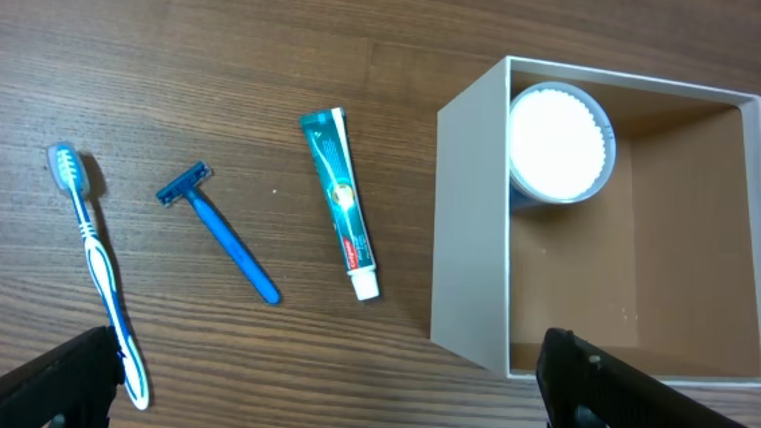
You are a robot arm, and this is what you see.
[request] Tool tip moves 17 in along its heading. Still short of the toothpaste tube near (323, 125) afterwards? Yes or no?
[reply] no
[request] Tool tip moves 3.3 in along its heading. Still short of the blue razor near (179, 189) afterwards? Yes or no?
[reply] yes
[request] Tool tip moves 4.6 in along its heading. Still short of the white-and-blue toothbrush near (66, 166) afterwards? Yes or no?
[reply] yes
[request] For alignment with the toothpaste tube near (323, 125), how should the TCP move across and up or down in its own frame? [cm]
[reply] In the gripper's own frame, pointing the fingers straight at the toothpaste tube near (323, 125) calls for a shift of 0.6 cm to the left and 2.7 cm down.
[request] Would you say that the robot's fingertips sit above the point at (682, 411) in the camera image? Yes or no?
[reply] Yes.
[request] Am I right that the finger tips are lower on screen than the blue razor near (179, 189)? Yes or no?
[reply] Yes.
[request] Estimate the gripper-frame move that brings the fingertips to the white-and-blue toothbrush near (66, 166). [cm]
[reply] Shift 17.4 cm to the left, 3.6 cm down and 19.3 cm forward.
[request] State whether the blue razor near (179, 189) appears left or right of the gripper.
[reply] Should be left.
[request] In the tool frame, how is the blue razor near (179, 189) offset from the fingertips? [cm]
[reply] The hand-frame displacement from the fingertips to the blue razor near (179, 189) is 10.6 cm to the left, 5.9 cm down and 20.7 cm forward.
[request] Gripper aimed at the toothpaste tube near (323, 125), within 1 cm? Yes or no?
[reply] no
